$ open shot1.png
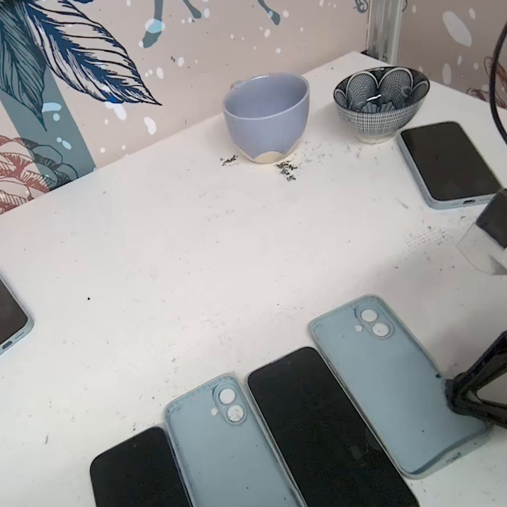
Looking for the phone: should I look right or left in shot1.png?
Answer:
right
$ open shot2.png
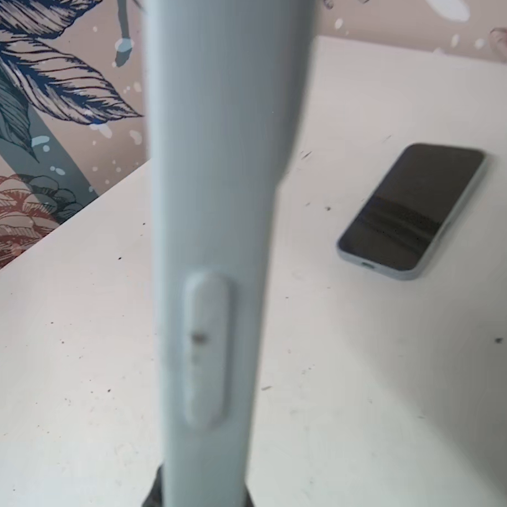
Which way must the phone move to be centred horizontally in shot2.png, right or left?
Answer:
left
